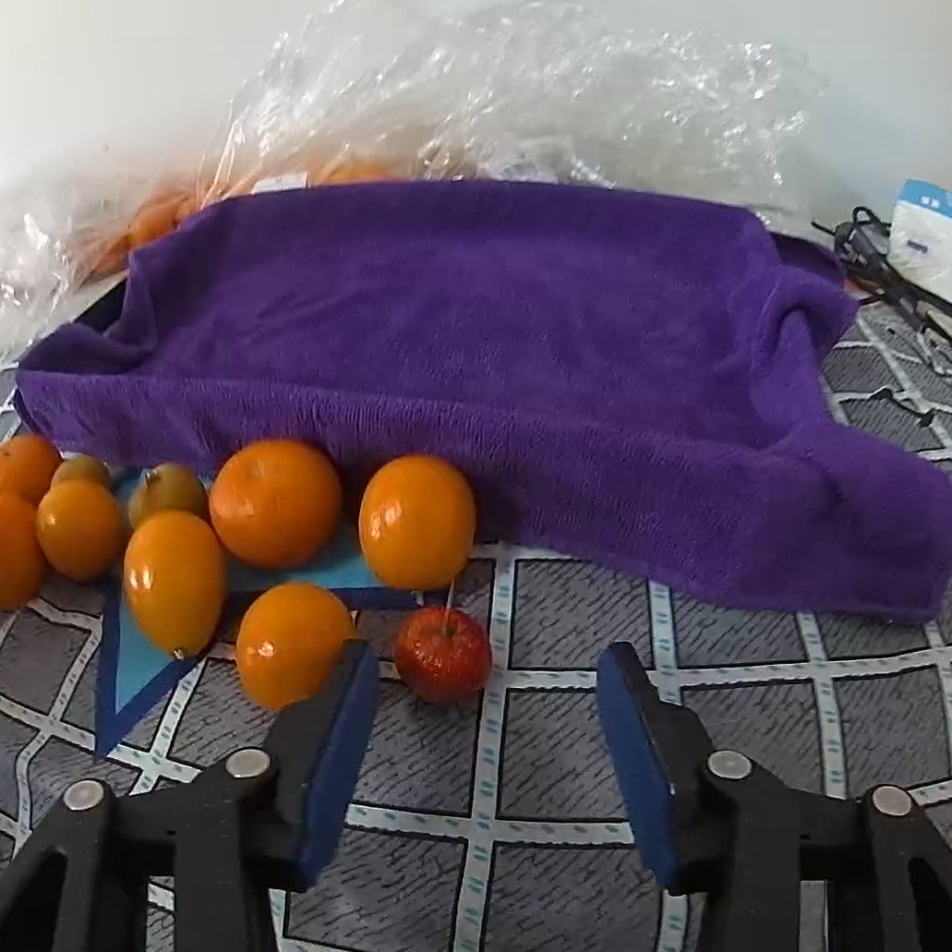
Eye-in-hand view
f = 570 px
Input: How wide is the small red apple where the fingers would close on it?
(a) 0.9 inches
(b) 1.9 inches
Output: (a) 0.9 inches
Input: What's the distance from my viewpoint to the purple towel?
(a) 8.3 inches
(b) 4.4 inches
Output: (a) 8.3 inches
